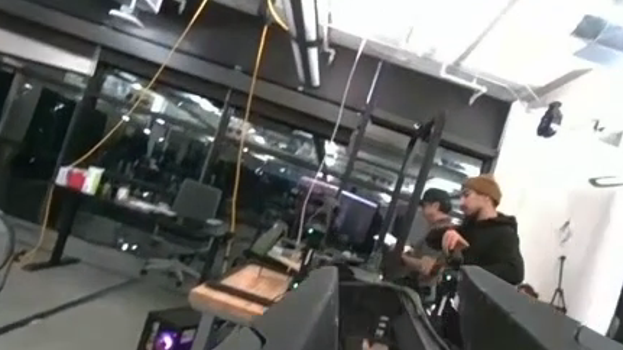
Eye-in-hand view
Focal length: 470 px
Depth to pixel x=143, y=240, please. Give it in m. 5.027 m
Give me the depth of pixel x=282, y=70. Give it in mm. 4732 mm
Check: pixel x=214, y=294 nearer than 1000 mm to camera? nope
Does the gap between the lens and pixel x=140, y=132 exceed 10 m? nope
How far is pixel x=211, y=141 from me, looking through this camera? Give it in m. 4.742 m
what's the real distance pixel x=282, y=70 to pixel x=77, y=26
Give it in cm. 196.1 cm
